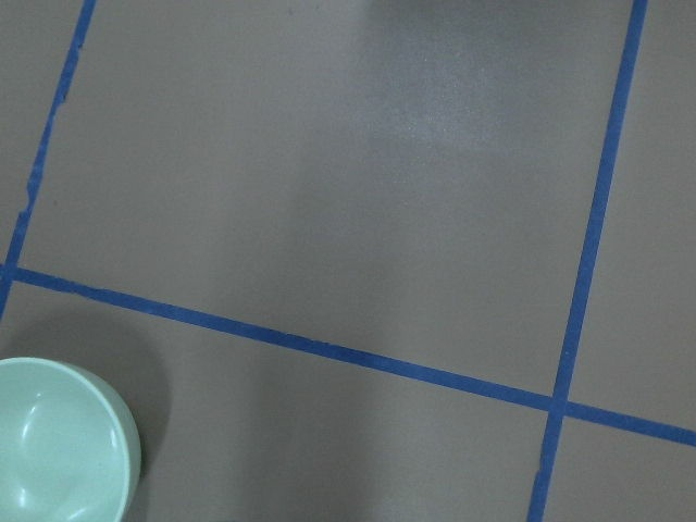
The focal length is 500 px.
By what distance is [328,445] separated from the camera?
1.134ft

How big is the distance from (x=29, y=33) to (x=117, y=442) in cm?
31.7

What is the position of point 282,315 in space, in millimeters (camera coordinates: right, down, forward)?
(-48, 40, 356)

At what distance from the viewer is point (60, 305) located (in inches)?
14.39

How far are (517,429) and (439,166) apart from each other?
188mm

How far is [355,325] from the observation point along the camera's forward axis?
35.2cm

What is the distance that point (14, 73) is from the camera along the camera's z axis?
15.15 inches

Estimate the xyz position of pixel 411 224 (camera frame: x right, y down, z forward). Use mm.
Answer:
(44, -25, 356)

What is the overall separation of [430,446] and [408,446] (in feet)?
0.048

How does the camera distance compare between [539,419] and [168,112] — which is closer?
[539,419]

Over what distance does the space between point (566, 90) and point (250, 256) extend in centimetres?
25.5

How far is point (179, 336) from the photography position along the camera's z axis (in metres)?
0.358

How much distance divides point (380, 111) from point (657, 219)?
207 mm

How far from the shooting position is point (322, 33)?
37.4cm

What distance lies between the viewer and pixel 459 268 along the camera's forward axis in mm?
352

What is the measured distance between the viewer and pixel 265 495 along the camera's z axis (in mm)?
345

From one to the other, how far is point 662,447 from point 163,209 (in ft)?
1.253

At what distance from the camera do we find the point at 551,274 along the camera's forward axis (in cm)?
34.8

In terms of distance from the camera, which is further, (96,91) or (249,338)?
(96,91)

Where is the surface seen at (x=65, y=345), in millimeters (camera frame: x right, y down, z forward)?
(-205, 62, 362)
